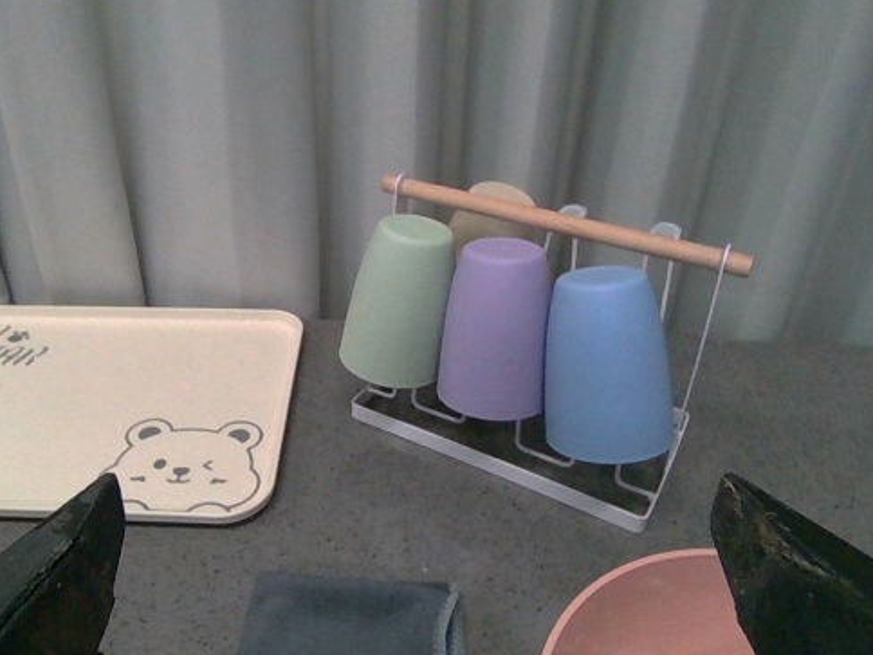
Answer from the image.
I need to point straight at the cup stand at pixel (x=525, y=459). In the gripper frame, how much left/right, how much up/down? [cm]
The gripper should go 12.1 cm right and 26.9 cm down.
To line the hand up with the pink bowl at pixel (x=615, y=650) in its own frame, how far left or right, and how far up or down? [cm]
Go 11.5 cm right and 21.9 cm down.
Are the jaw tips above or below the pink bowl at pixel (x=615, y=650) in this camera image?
In the camera image, the jaw tips are above the pink bowl at pixel (x=615, y=650).
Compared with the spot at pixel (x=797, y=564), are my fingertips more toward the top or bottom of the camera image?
The fingertips are closer to the top edge than the spot at pixel (x=797, y=564).
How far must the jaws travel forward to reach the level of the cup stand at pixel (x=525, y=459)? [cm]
Estimated 32.7 cm.
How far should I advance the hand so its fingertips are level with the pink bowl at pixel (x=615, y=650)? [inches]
Around 5.3 in to go.
